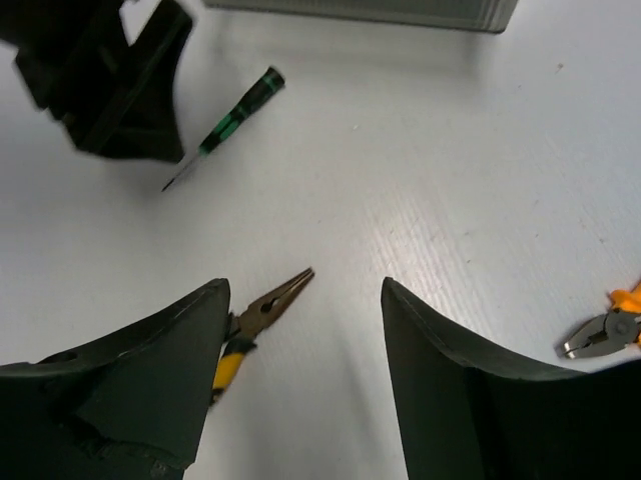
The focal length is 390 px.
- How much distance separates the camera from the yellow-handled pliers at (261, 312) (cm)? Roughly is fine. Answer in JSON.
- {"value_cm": 30}
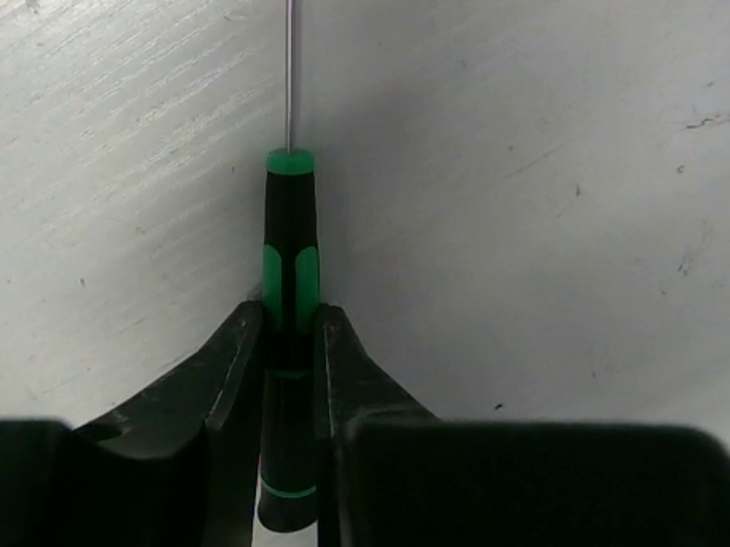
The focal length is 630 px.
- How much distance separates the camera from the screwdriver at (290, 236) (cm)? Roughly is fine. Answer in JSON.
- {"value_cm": 13}
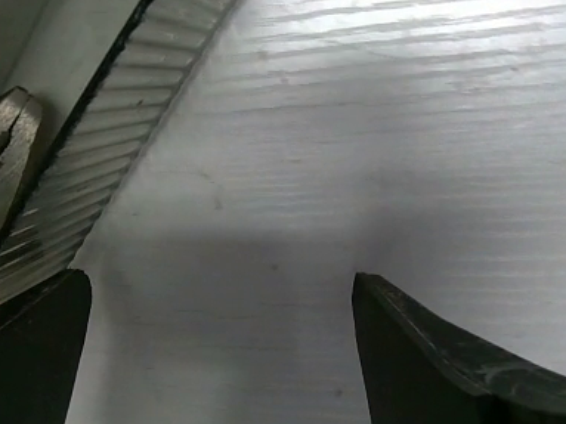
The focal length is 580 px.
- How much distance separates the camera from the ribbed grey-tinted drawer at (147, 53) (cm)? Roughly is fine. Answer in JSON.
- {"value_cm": 12}
